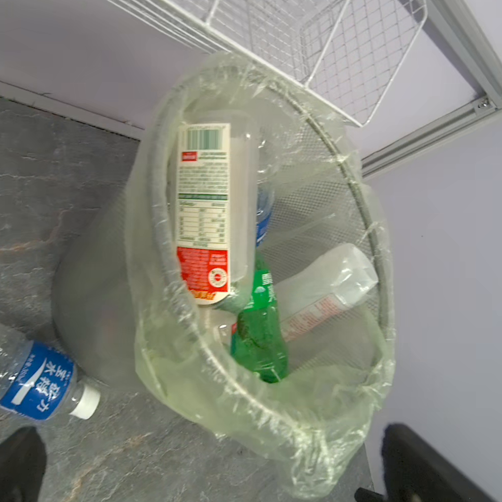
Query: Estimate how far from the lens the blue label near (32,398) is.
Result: Roughly 319 mm
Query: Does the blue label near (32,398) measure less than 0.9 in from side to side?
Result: No
